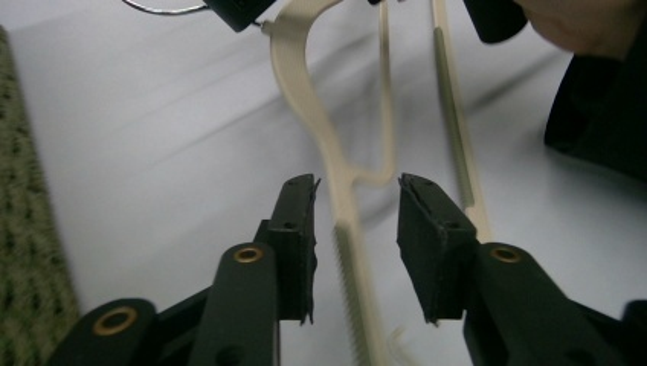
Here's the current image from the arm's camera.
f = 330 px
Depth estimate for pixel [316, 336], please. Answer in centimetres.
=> 14.6 cm
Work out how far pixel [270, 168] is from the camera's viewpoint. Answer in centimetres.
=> 19.2 cm
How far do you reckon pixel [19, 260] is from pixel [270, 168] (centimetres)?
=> 11.8 cm
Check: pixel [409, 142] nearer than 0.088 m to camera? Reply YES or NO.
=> NO
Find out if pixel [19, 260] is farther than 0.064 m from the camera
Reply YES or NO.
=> YES
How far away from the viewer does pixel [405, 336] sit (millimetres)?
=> 144 mm
